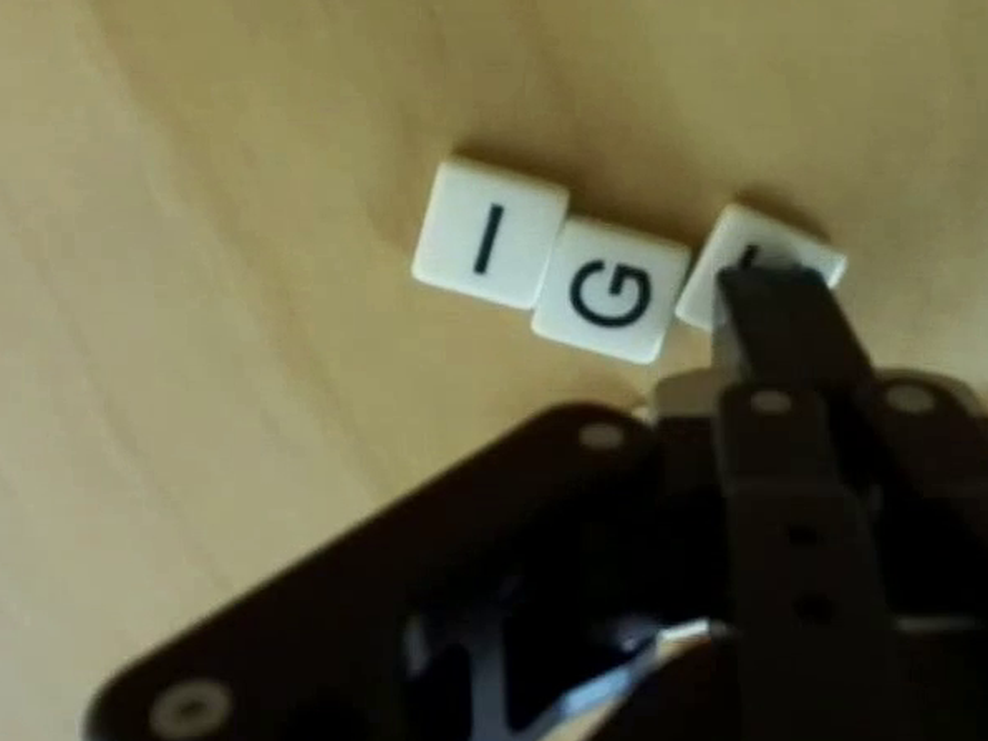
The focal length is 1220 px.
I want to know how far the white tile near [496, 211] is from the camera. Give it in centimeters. 16.9 cm
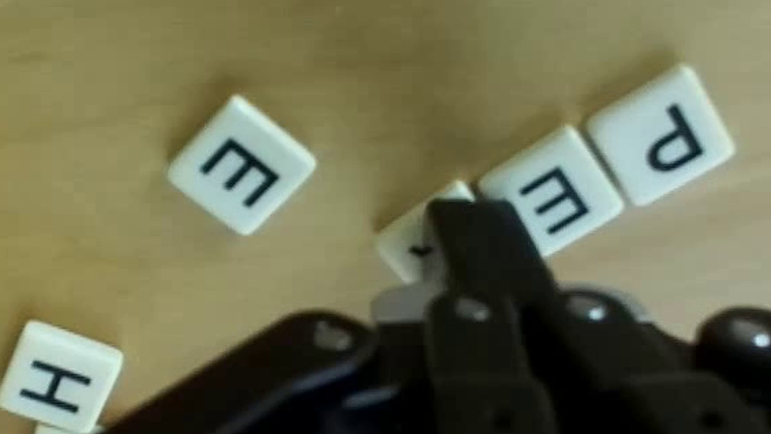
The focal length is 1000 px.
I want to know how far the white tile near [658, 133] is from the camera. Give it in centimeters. 16.6 cm
